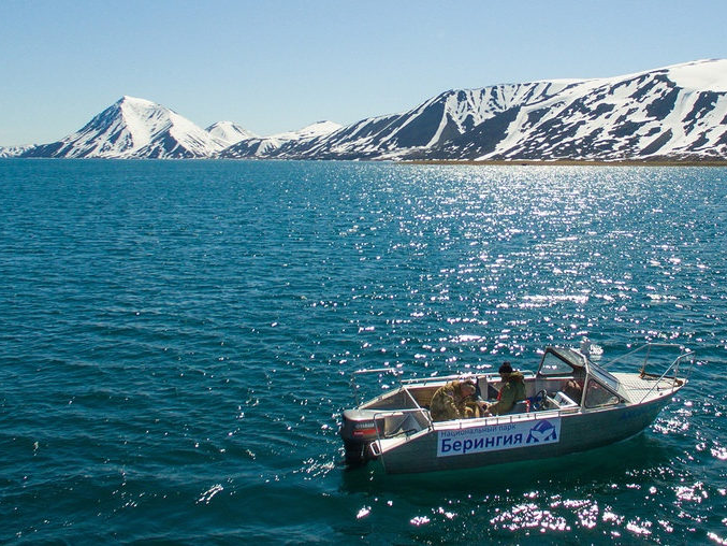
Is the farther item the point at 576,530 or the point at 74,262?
the point at 74,262

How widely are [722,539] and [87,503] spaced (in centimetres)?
1819

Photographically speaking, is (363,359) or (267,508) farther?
(363,359)

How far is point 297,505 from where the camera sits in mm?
19030

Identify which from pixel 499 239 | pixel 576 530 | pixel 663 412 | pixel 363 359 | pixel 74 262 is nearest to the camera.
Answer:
pixel 576 530

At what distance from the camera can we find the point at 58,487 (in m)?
20.3

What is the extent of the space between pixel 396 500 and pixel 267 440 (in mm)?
5730

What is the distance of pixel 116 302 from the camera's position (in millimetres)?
41329

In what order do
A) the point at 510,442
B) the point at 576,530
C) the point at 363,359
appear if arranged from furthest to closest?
the point at 363,359 → the point at 510,442 → the point at 576,530

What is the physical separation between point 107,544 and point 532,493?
12.2 meters

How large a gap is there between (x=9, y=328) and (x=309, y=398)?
19550mm

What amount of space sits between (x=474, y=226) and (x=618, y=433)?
56369mm

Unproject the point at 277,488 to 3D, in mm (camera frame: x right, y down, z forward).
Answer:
(-2608, 6690, 19831)

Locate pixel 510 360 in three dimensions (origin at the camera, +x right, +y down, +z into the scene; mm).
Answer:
(7142, 4238, 29641)

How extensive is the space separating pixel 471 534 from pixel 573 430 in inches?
232

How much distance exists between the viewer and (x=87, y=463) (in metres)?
21.6

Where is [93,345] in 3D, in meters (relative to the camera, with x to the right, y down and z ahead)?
(-13.38, 3.64, 33.07)

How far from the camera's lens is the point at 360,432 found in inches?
802

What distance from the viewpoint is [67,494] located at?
19877 mm

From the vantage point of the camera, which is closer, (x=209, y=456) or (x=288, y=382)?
(x=209, y=456)

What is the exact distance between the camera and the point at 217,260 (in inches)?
2162

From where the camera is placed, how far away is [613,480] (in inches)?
784

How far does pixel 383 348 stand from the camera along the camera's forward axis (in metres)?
31.9
